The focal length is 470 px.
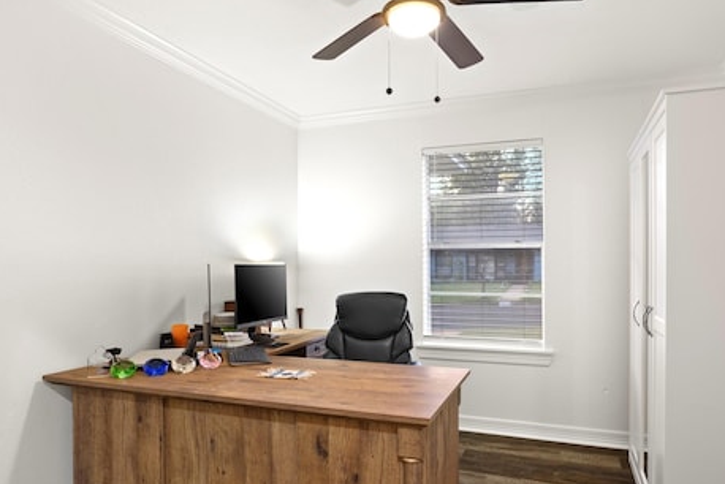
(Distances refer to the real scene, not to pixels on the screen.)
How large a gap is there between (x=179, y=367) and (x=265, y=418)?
2.04 ft

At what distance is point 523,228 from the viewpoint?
383 centimetres

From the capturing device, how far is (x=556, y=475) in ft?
9.61

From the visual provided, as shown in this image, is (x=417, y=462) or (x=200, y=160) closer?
(x=417, y=462)

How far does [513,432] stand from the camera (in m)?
3.67

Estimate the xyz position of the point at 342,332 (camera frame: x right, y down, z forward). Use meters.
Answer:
(-0.12, 0.59, 3.01)

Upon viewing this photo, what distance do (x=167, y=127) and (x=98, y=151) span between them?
1.78 ft

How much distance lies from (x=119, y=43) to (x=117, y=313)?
4.97 feet

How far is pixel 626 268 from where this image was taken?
11.3ft

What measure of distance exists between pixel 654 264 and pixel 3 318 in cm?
306

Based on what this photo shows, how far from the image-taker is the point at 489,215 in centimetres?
395

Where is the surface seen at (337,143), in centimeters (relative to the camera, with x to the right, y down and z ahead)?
(-22, -90, 443)

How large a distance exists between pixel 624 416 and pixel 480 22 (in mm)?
2903

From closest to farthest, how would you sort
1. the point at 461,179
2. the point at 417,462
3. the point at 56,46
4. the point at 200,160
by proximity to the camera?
the point at 417,462 < the point at 56,46 < the point at 200,160 < the point at 461,179

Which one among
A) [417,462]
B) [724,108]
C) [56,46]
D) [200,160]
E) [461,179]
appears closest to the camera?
[417,462]

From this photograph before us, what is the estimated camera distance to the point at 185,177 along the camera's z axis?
319 cm

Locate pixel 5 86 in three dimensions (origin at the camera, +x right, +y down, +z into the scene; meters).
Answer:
(-1.58, -0.69, 2.19)

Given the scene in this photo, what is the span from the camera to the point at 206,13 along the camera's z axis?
2.64 metres

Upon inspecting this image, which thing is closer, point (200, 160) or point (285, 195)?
point (200, 160)

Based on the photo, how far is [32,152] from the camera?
2275 mm

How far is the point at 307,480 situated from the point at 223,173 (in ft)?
7.94

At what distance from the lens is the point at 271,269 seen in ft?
11.5

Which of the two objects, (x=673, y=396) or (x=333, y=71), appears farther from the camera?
(x=333, y=71)
